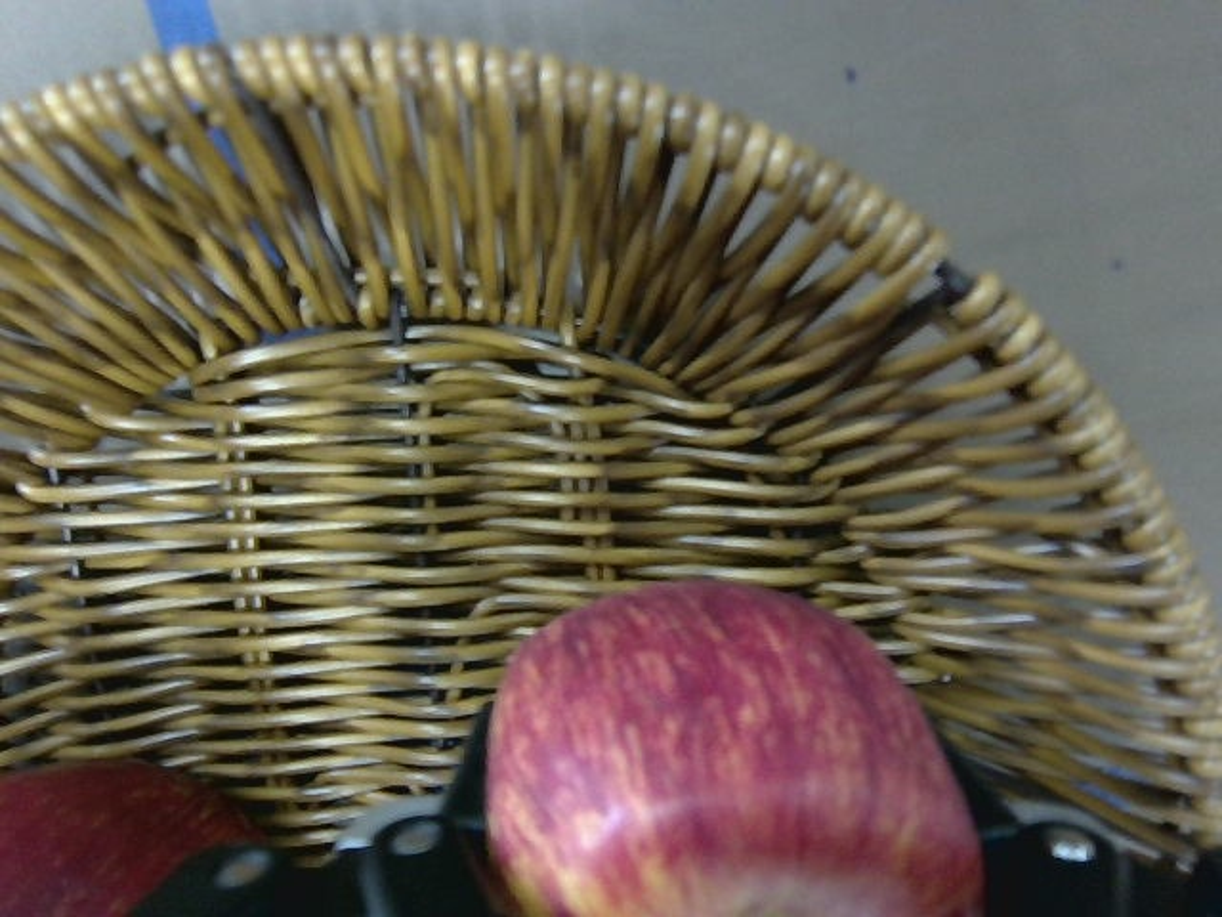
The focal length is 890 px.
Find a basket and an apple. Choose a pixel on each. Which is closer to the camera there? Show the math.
Basket: pixel (413, 344), depth ≈ 14.8 cm
Apple: pixel (711, 749), depth ≈ 9.9 cm
Comparison: 9.9 < 14.8
Closer to the camera: apple
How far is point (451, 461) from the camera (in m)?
0.150
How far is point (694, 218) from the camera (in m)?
0.116
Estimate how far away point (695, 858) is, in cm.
9.5
